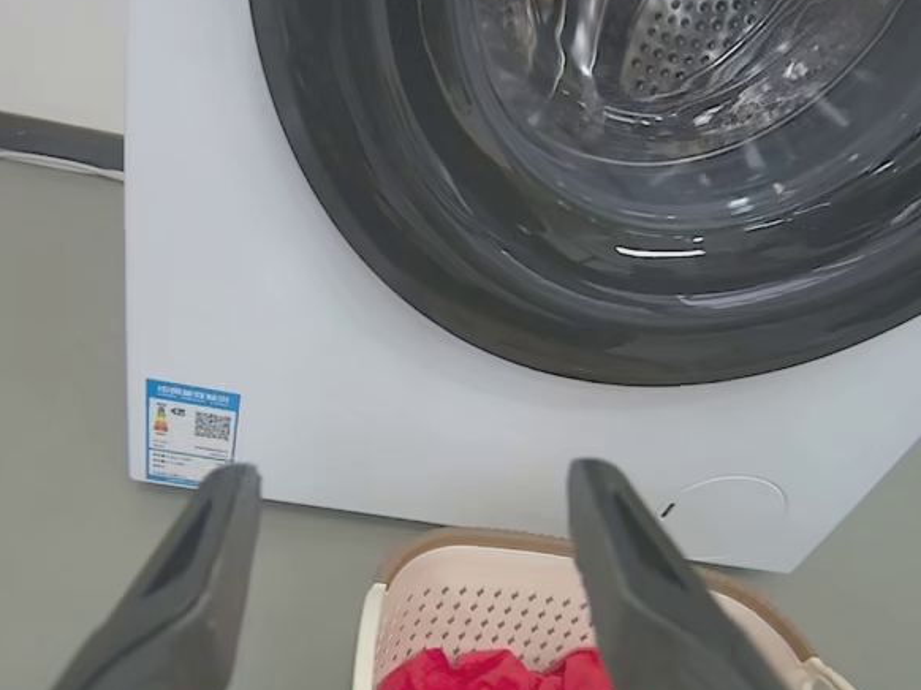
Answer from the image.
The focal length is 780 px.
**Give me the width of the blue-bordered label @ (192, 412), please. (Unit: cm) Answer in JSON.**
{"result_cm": 7.4}

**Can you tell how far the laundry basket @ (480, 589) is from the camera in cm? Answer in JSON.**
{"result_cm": 57.7}

